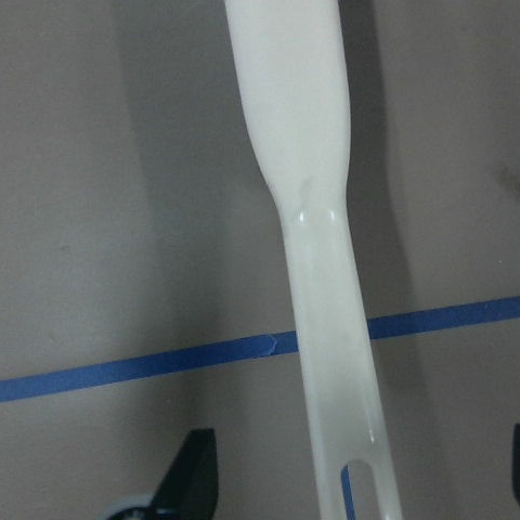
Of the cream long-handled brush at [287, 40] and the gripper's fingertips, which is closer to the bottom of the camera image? the gripper's fingertips
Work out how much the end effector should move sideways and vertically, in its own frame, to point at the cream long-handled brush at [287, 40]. 24 mm to the left; 130 mm up
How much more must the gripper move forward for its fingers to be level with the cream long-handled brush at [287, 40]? 22 mm
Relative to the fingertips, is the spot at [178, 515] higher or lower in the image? lower
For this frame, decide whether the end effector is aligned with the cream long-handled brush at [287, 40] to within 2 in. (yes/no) no
